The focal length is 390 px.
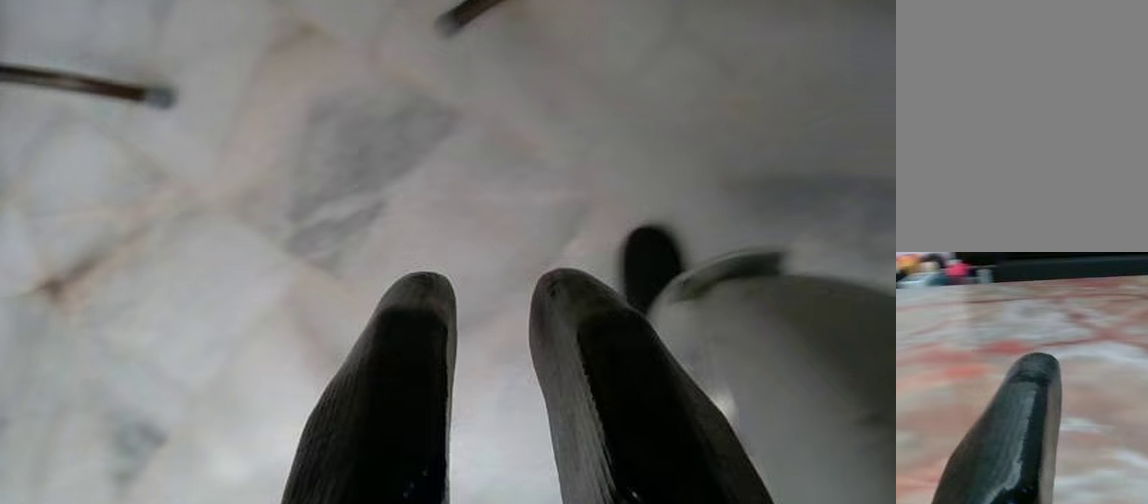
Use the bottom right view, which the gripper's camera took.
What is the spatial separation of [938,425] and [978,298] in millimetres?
552

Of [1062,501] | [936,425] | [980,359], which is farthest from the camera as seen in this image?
[980,359]

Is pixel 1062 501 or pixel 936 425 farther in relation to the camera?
pixel 936 425

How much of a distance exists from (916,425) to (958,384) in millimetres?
74

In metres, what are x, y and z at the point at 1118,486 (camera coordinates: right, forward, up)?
(0.060, 0.239, -0.068)

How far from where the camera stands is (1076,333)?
49.8 cm

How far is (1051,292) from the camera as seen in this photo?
81.1 cm

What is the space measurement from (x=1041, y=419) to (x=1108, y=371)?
33.5 cm

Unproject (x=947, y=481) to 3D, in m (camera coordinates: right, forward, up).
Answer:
(-0.012, 0.063, -0.016)

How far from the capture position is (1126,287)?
0.775m

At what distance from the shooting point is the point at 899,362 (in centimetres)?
48.2

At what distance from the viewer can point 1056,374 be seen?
8.9cm

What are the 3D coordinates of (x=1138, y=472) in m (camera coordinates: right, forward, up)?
(0.076, 0.248, -0.062)

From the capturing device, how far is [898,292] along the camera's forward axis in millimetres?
936

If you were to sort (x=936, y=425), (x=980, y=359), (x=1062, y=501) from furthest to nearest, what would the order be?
(x=980, y=359), (x=936, y=425), (x=1062, y=501)

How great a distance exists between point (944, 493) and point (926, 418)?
297 millimetres

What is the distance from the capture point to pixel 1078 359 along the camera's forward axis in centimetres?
42.5

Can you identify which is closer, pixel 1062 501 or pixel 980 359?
pixel 1062 501

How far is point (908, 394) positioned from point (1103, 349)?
21.3 cm

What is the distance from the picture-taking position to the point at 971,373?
0.424 m

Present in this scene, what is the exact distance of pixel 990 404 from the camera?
7.3 cm

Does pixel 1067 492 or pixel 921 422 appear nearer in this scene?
pixel 1067 492

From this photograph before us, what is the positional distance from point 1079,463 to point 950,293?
71.0 cm
